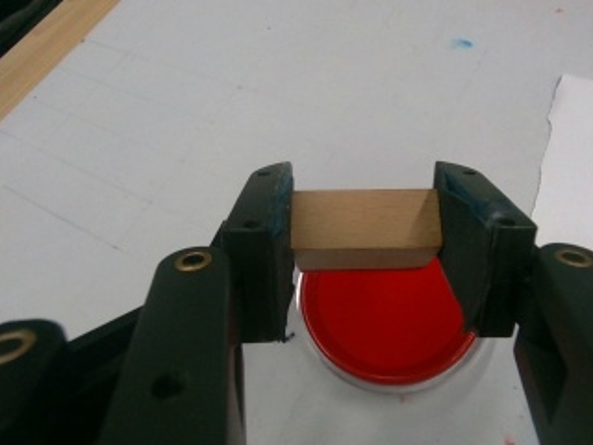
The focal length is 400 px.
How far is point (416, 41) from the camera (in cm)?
24.4
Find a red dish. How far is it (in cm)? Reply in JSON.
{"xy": [386, 325], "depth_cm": 15.9}
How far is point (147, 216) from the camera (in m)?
0.219
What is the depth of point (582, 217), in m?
0.179
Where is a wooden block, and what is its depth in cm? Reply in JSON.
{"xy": [365, 228], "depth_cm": 9.0}
